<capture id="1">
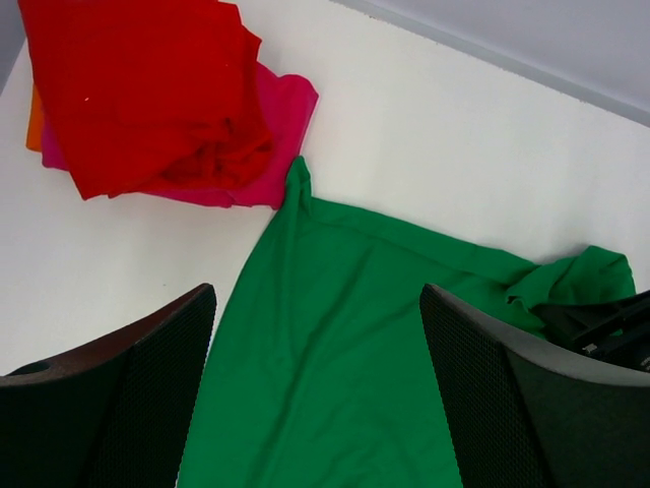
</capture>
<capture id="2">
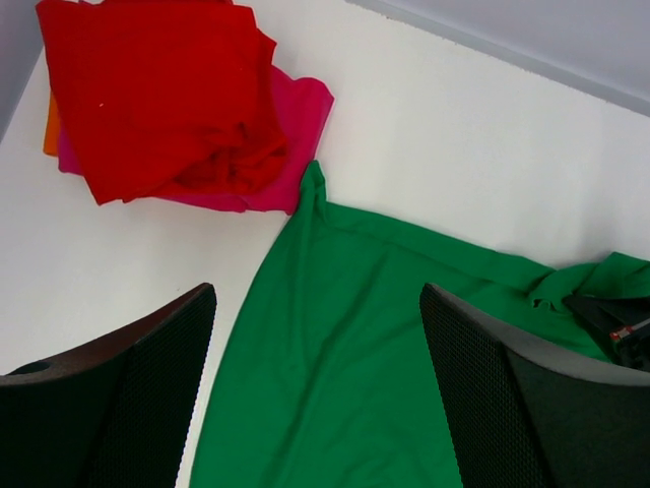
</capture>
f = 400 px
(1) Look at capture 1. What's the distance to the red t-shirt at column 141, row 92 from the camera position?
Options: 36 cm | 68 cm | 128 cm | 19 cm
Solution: 36 cm
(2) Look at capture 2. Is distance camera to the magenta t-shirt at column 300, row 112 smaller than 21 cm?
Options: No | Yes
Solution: No
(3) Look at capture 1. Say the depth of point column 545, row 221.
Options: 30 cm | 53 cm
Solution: 53 cm
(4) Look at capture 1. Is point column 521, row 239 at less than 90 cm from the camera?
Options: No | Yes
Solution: Yes
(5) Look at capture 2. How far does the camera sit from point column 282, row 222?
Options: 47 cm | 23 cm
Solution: 47 cm
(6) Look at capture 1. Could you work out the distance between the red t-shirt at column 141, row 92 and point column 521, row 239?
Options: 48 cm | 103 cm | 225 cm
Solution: 48 cm
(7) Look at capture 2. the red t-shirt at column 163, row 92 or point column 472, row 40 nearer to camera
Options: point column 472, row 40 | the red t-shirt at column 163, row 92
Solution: the red t-shirt at column 163, row 92
